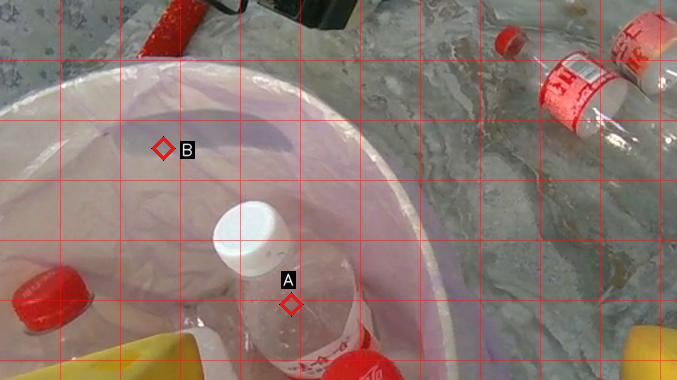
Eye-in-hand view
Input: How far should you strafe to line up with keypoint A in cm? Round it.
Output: Left 6 cm.
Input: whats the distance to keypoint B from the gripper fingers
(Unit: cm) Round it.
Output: Around 21 cm.
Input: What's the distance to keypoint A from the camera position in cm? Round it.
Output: Around 28 cm.
